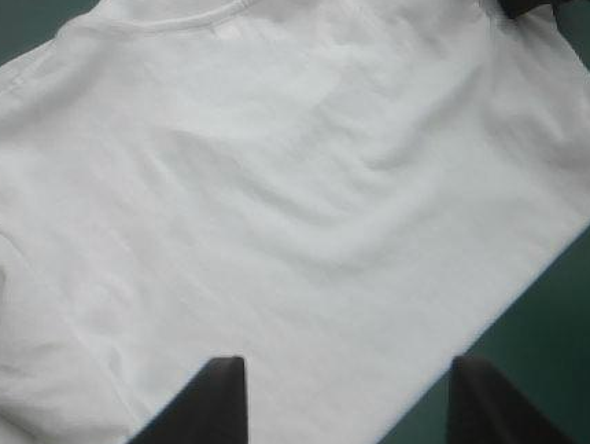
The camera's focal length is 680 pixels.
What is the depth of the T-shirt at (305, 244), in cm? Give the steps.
True span ≈ 31.3 cm
Endpoints: (75, 19), (440, 375)
Apparent span = √((440 − 75)² + (375 − 19)²) = 510 px
Distance = focal length × true span / apparent span = 680 × 31.3 / 510 = 41.7 cm
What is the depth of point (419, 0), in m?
0.499
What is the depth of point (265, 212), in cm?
41.5
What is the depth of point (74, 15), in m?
0.427
